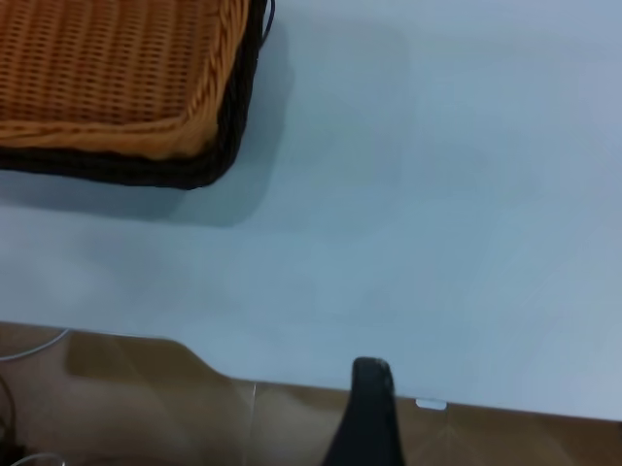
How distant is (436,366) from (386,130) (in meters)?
0.190

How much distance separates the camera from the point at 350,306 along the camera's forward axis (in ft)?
1.478

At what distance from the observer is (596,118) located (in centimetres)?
47.6

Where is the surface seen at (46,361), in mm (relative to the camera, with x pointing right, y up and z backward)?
(-483, -230, -1110)

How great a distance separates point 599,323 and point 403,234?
156 mm

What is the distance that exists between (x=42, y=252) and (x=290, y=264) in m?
0.195

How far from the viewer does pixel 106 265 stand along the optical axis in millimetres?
464

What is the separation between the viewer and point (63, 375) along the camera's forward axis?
3.620 ft

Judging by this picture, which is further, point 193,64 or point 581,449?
point 581,449

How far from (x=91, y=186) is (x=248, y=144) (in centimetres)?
13.0

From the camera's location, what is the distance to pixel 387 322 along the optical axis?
447 millimetres

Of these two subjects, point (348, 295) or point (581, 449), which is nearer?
point (348, 295)

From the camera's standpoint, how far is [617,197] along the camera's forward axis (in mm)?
461

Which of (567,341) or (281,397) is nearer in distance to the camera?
(567,341)

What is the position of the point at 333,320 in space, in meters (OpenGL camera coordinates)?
(0.021, -0.063, -0.449)

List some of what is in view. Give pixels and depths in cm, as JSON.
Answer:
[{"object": "brown basket", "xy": [98, 67], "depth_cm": 49.1}, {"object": "brown floor", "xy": [147, 408], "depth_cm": 108.4}]

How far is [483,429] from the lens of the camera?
3.524 ft

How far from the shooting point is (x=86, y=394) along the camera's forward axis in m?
1.093
